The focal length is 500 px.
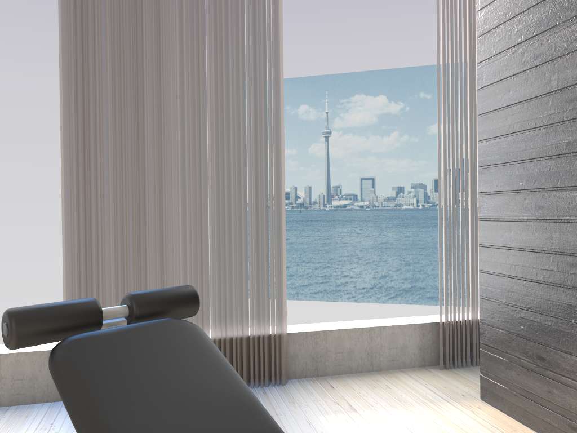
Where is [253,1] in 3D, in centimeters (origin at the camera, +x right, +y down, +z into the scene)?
(-18, -114, 266)

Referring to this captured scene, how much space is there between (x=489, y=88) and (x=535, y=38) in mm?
329

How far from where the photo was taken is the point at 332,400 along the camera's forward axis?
2474 millimetres

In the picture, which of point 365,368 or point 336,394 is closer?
point 336,394

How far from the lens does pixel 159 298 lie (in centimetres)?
119

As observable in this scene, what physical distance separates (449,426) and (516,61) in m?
1.60

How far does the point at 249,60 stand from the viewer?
2652mm

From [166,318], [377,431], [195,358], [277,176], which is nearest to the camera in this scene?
[195,358]

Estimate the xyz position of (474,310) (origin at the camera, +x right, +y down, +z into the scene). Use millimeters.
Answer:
(1101, 556, 2963)

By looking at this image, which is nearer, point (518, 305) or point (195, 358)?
point (195, 358)

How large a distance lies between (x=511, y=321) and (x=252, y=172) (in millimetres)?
1458

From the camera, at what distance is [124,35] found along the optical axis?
2488 millimetres

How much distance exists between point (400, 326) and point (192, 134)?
161 centimetres

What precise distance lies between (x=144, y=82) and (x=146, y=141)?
0.30 metres

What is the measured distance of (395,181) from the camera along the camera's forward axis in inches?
1227

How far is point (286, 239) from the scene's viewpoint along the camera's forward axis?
3322 centimetres

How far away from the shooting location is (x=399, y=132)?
31.1m

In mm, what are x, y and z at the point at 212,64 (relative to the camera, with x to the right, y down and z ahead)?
(-393, -788, 2593)

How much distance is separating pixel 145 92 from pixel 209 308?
1161 millimetres

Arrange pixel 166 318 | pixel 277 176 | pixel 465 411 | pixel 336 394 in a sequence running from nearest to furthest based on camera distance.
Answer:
pixel 166 318 → pixel 465 411 → pixel 336 394 → pixel 277 176

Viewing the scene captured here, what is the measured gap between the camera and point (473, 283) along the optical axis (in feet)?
9.72

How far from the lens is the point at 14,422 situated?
2.25 meters

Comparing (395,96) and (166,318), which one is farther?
(395,96)
